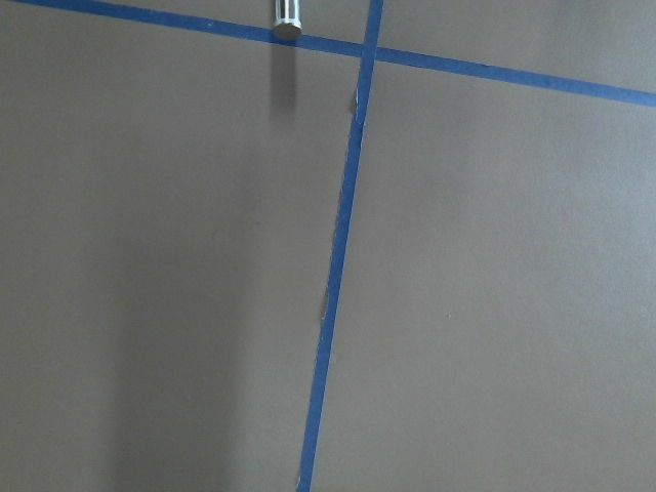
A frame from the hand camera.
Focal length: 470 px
the point at [220, 135] z-depth: 34.8 cm
the point at [89, 171]–the point at [632, 147] distance: 41.0 cm
depth of the point at [251, 445]: 35.0 cm
the point at [241, 284] camera range: 34.9 cm
distance camera to the point at [340, 53]: 35.3 cm
